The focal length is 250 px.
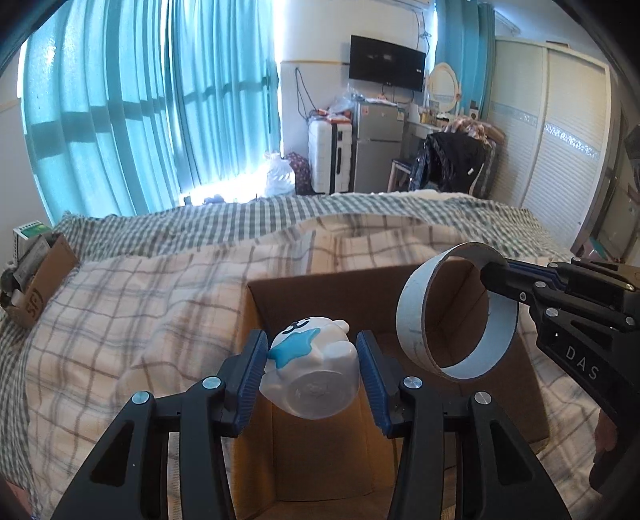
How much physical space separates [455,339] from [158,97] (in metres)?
2.126

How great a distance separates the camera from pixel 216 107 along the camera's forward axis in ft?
5.381

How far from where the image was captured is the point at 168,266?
345 mm

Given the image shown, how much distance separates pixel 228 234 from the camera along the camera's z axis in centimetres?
40.4

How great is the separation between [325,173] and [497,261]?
1.814 meters

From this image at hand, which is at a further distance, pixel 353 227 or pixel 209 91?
pixel 209 91

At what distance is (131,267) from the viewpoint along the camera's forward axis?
33.5cm

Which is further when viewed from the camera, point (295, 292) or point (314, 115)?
point (314, 115)

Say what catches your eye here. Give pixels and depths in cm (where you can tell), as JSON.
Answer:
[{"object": "ring", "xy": [412, 316]}, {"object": "open cardboard box", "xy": [320, 448], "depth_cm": 18.7}, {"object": "plaid blanket", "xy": [140, 304], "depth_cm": 28.2}, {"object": "blue star", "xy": [295, 348], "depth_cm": 10.5}]

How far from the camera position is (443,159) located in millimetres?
1091

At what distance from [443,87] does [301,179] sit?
5.565 feet

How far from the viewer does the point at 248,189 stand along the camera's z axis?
6.468 ft

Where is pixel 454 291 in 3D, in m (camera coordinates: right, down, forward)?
(0.152, 0.019, 0.228)

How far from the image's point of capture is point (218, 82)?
1491 millimetres

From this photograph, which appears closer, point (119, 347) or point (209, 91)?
point (119, 347)

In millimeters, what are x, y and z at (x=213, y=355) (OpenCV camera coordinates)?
(-100, 84, 231)

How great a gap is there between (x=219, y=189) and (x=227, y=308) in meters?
2.056

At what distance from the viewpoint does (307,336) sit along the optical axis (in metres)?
0.109
